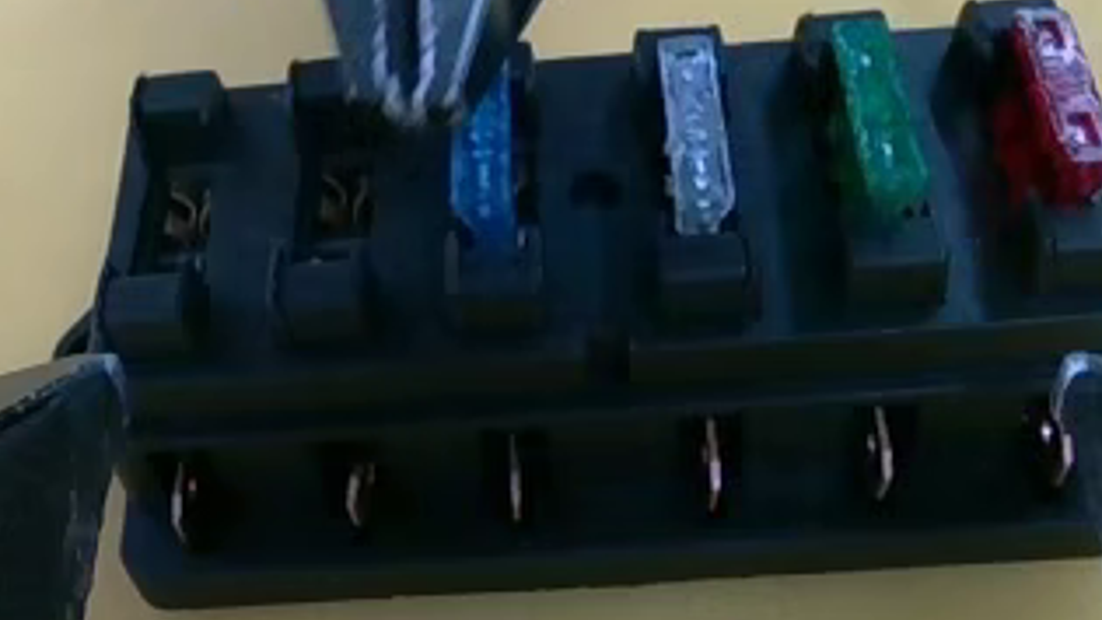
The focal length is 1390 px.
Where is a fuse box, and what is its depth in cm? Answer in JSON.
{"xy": [715, 310], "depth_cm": 11.3}
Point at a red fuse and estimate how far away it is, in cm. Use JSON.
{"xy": [1058, 138], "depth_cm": 11.4}
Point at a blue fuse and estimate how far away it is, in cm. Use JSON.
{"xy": [481, 169], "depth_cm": 11.6}
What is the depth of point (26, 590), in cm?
8.7
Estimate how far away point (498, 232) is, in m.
0.113
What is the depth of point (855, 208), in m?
0.115
